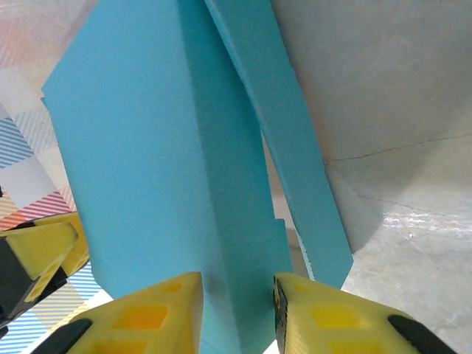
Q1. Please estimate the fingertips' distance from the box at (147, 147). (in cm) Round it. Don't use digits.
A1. Seven centimetres.

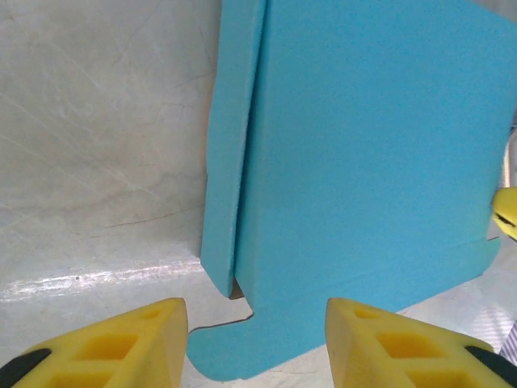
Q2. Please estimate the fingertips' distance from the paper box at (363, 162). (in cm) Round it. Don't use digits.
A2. Eight centimetres.

